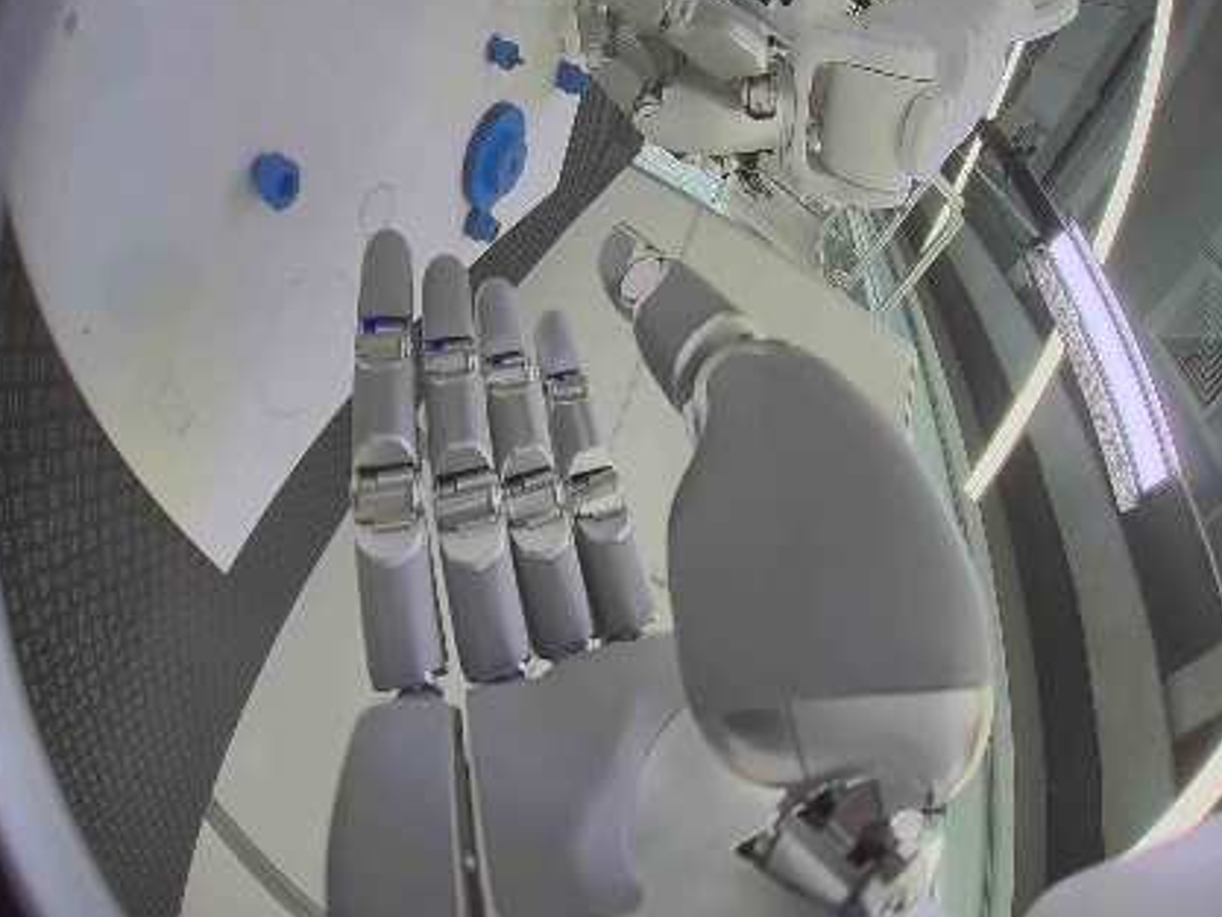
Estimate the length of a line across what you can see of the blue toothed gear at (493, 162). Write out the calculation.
Actual size ≈ 8.0 cm
Edge pixels: (475, 237), (508, 104)
Size in pixels = sqrt((508 - 475)^2 + (237 - 104)^2) = 137 px
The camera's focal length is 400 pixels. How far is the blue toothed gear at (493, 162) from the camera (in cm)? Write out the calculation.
Depth = focal length * actual size / size in pixels = 400 * 8.0 / 137 = 23.4 cm
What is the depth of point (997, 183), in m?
2.000
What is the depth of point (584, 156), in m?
0.469
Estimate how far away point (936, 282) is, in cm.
269.1
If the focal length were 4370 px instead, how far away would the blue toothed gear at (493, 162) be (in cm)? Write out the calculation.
Depth = focal length * actual size / size in pixels = 4370 * 8.0 / 137 = 255.2 cm
